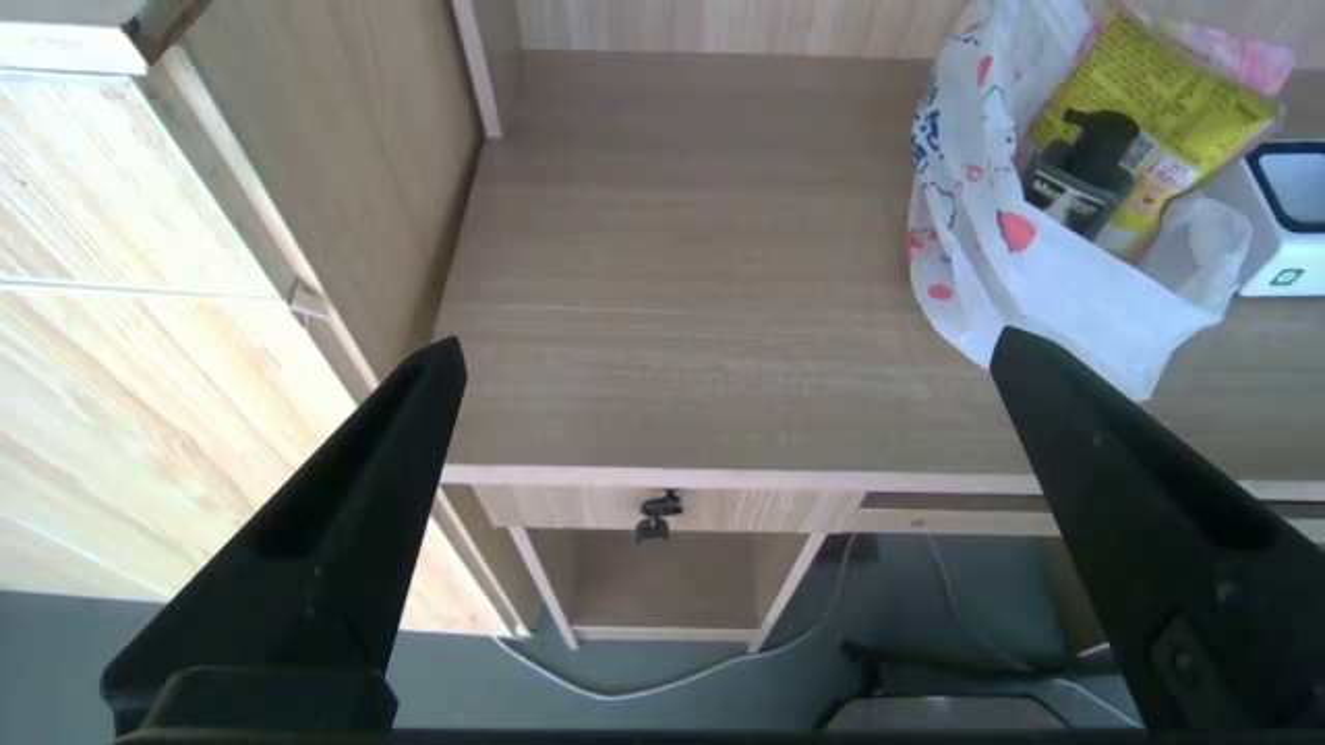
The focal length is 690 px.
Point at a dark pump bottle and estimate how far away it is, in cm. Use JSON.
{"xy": [1079, 183], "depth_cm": 44.3}
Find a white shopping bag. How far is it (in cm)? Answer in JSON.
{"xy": [1009, 270], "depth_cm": 43.2}
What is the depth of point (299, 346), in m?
0.391
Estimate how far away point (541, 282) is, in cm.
50.8
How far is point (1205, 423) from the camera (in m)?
0.453
